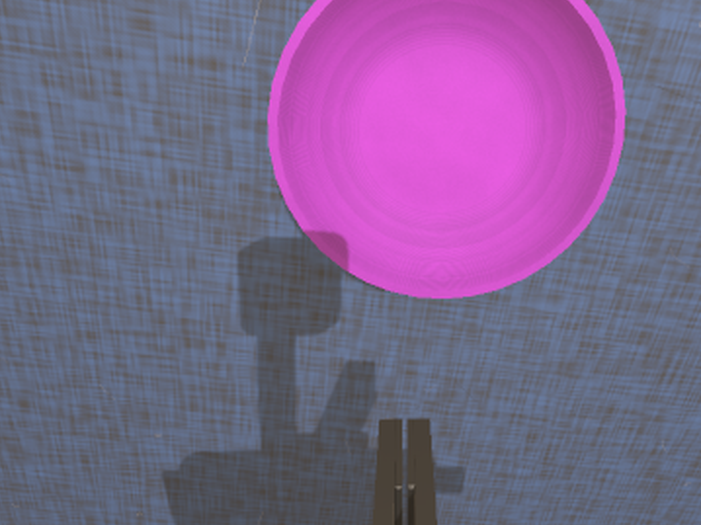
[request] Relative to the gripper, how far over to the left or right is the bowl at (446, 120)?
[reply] right 1.5 centimeters
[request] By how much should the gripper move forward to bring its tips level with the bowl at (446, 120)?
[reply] 7.6 centimeters
